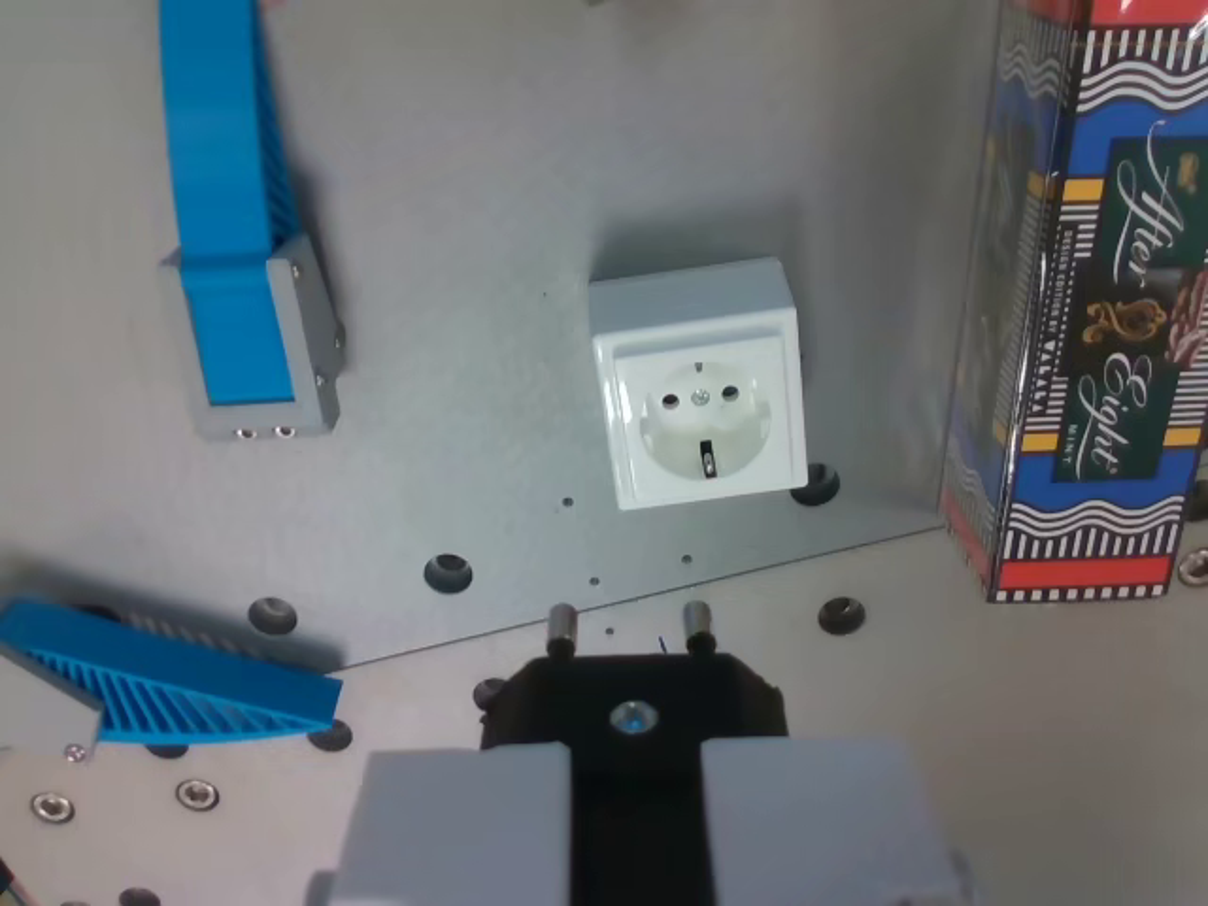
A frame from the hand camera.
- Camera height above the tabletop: 0.360 meters
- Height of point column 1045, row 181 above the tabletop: 0.055 meters
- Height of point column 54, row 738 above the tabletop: 0.040 meters
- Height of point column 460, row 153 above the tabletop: 0.000 meters
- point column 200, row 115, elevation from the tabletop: 0.019 meters
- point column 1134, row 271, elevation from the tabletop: 0.059 meters
